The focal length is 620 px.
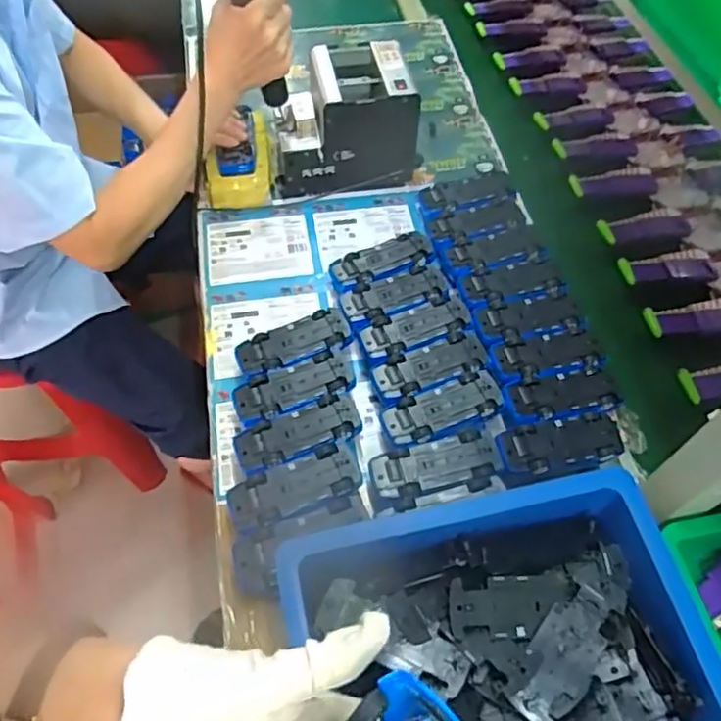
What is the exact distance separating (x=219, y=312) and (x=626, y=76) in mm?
780

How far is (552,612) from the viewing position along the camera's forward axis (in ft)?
1.685

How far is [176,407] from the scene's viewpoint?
3.119 feet

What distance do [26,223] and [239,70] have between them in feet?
0.973

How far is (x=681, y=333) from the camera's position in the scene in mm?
744

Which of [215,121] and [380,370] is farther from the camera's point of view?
[215,121]

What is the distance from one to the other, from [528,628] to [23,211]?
66.4 centimetres

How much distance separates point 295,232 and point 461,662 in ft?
1.869

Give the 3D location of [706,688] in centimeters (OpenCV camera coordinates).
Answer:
(25.7, 24.3, 46.3)

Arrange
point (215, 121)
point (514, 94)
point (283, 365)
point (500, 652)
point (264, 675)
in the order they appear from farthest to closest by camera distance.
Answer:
point (514, 94)
point (215, 121)
point (283, 365)
point (500, 652)
point (264, 675)

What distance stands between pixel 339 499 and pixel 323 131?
48.4 centimetres

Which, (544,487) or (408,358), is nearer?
(544,487)

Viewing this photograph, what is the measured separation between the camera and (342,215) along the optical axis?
2.857 ft

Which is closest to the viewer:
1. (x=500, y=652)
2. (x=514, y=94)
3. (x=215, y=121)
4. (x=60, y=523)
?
(x=500, y=652)

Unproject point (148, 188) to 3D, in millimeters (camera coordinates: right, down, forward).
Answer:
(-251, -203, 737)

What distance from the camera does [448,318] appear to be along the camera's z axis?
2.356 ft

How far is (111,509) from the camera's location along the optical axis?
4.543ft

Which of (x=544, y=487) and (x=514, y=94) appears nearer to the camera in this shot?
(x=544, y=487)

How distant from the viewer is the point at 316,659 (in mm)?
270

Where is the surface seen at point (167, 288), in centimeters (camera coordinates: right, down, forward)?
(-44.4, -16.5, 142.9)

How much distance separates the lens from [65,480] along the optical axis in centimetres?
138.8

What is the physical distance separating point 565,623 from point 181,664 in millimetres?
351

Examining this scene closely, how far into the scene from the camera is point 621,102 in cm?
99.6
